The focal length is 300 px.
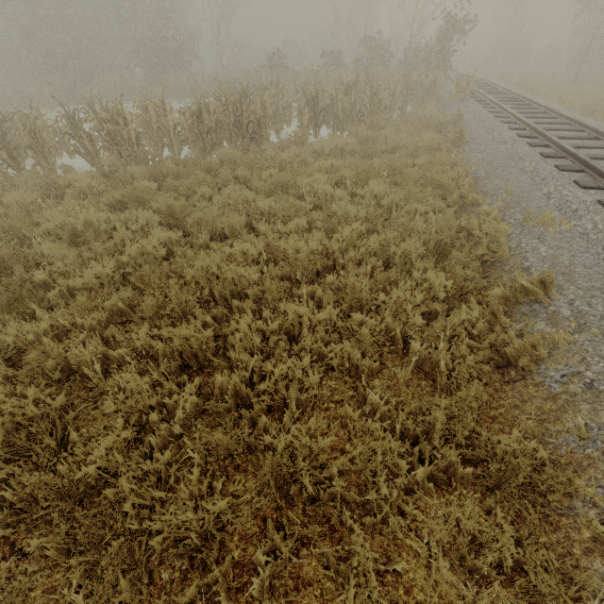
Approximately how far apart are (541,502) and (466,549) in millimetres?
718

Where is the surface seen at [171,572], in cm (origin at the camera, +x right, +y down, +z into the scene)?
(-96, 199, 222)

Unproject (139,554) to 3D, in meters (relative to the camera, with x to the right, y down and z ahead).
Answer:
(-1.16, 1.79, 2.15)

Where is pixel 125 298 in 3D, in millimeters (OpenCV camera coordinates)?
(-2443, -46, 4191)

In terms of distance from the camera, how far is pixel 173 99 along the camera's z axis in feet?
74.8

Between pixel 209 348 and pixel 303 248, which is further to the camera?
pixel 303 248

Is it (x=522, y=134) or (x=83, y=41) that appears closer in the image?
(x=522, y=134)

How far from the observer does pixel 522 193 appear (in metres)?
6.09

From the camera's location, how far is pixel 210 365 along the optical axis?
3658 millimetres

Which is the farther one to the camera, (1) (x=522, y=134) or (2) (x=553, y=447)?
(1) (x=522, y=134)

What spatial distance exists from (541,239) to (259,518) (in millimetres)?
5426

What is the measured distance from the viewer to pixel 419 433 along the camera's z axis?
2.73m

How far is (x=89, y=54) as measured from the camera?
2341 cm

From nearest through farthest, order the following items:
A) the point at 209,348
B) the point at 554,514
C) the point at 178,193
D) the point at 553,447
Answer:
the point at 554,514 → the point at 553,447 → the point at 209,348 → the point at 178,193

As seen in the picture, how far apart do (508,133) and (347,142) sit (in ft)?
16.1

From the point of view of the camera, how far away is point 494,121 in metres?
10.8

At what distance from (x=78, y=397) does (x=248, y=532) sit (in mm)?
2408

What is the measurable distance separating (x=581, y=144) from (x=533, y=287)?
7410 millimetres

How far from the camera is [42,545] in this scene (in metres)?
2.14

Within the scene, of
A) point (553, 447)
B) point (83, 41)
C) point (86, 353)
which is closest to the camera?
point (553, 447)

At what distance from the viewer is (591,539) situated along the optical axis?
7.06 ft

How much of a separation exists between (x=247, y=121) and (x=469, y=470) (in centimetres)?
1136

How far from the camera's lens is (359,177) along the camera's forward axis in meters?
7.33
